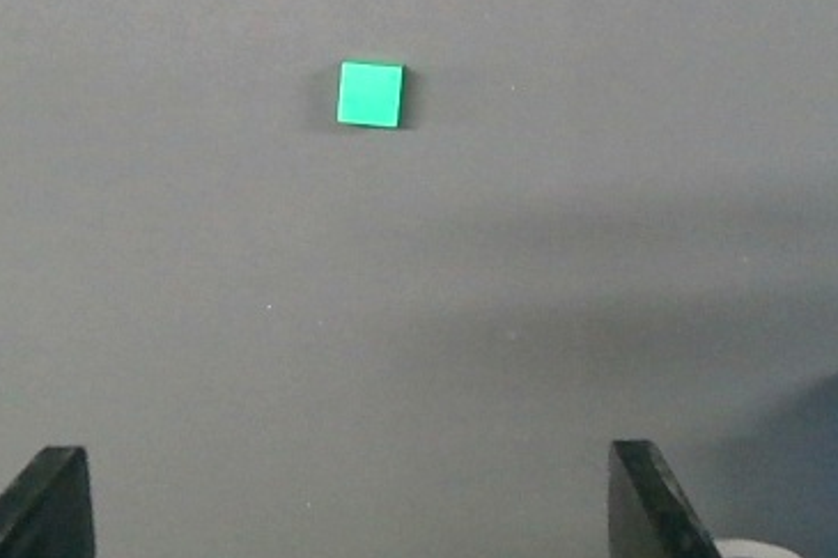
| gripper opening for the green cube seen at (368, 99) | 3.6 centimeters. |
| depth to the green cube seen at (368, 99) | 53.3 centimeters. |
